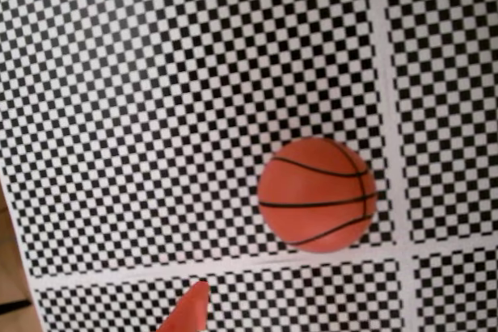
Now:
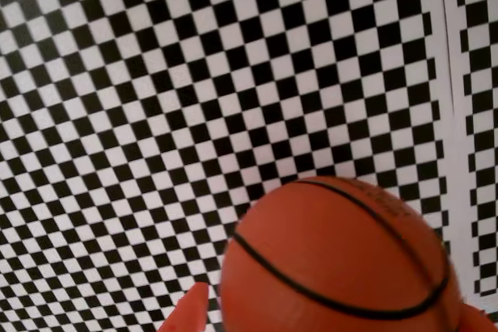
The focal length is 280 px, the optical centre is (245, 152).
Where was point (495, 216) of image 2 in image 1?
[420, 188]
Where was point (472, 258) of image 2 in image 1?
[407, 216]
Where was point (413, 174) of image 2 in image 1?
[369, 154]
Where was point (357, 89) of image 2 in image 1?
[339, 102]
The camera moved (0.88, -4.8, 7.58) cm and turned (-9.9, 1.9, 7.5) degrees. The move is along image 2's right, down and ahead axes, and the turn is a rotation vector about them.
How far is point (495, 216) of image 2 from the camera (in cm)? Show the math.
Same point in image 1: (420, 188)
Lens distortion: small
With the camera's turn undone = (420, 188) rotated by (9.9, -1.9, -7.5) degrees = (407, 117)
Shift in y = 117 − 216 = -99 px
Pixels from centre = 117 − 152 = -35 px
Depth = (focal length × move down − pixels from centre × move ahead) / shift = (280 × (-4.8) − (-35) × 7.58) / (-99) = (-1344 − (-265.3)) / (-99) = -1078.7 / (-99) = 10.9 cm
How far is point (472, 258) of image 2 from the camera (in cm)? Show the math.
Same point in image 1: (407, 216)
Lens distortion: small
With the camera's turn undone = (407, 216) rotated by (9.9, -1.9, -7.5) degrees = (396, 146)
Shift in y = 146 − 258 = -112 px
Pixels from centre = 146 − 152 = -6 px
Depth = (focal length × move down − pixels from centre × move ahead) / shift = (280 × (-4.8) − (-6) × 7.58) / (-112) = (-1344 − (-45.48)) / (-112) = -1298.52 / (-112) = 11.6 cm
